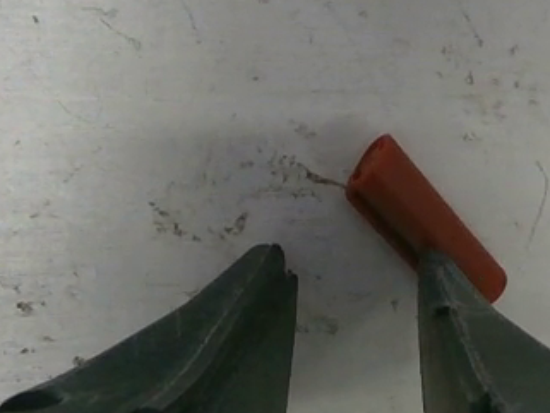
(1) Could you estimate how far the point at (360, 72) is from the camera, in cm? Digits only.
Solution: 14.4
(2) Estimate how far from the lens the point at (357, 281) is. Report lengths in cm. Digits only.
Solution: 15.8
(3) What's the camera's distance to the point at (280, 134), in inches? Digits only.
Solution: 5.8
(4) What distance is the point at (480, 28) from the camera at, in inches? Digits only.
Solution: 5.7
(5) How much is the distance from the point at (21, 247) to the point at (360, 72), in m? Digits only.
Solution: 0.073
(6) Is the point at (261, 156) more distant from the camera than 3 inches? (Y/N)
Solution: Y
